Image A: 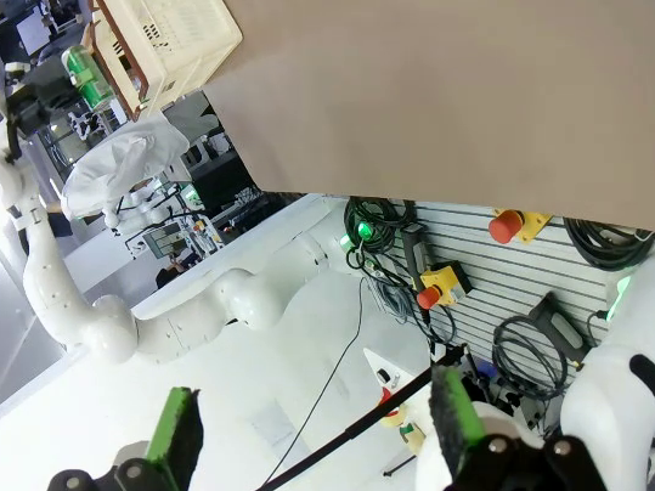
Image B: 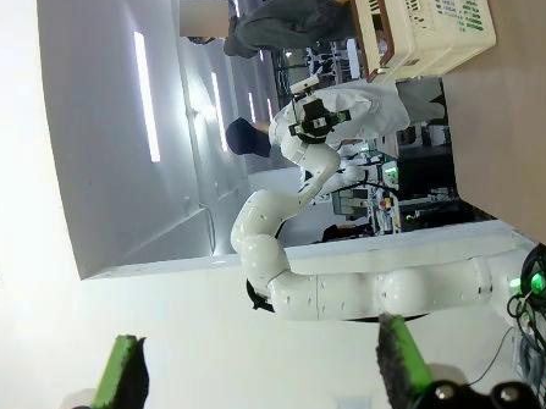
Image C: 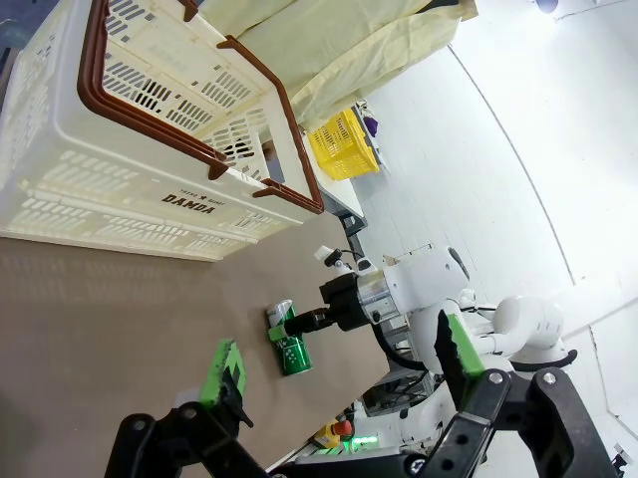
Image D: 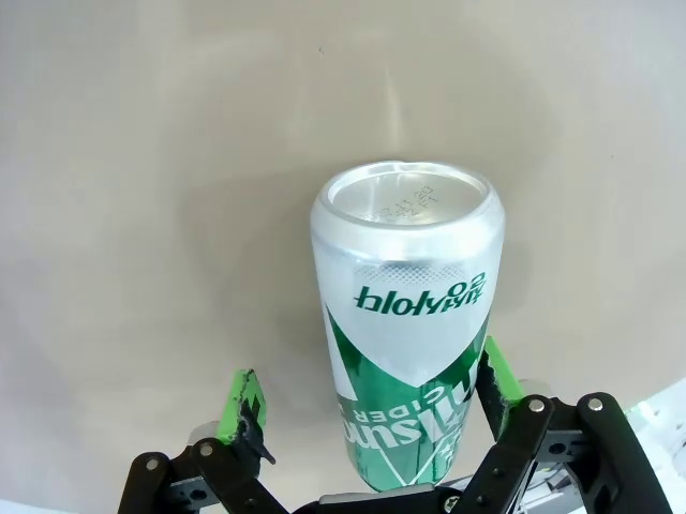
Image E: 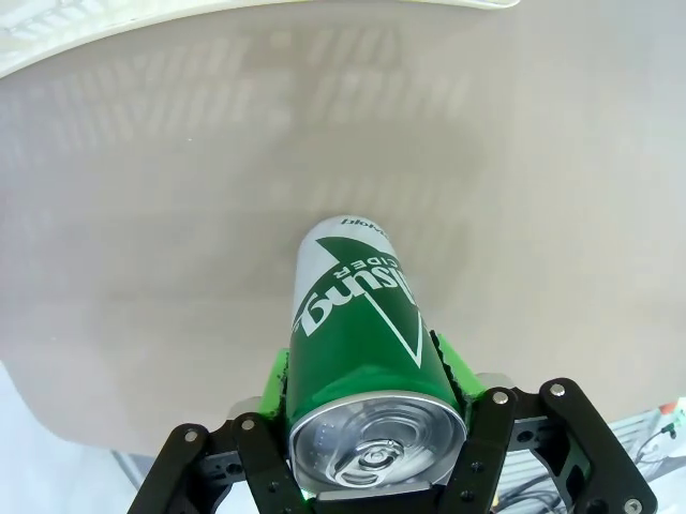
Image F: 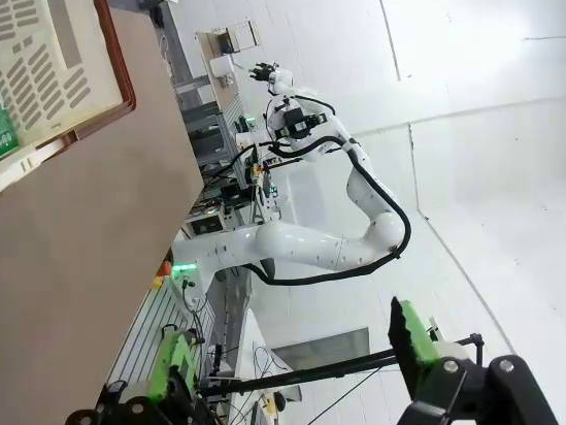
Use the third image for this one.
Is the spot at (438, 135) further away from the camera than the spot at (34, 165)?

Yes

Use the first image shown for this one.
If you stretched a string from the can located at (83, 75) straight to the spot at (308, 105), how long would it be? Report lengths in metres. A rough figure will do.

0.4

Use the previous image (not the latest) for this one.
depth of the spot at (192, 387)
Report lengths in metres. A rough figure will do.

0.3

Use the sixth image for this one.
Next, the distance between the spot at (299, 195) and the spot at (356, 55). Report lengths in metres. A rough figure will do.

1.8

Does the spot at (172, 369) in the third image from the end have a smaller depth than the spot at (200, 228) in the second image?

Yes

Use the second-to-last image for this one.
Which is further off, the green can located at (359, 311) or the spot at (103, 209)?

spot at (103, 209)

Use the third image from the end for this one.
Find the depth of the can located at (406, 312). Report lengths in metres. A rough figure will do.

0.1

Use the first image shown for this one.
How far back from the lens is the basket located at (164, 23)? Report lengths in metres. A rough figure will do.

0.7

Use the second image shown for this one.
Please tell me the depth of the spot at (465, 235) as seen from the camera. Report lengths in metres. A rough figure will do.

1.8

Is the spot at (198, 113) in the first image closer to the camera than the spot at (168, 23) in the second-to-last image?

No

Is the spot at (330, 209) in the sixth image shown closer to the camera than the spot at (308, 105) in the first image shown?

No

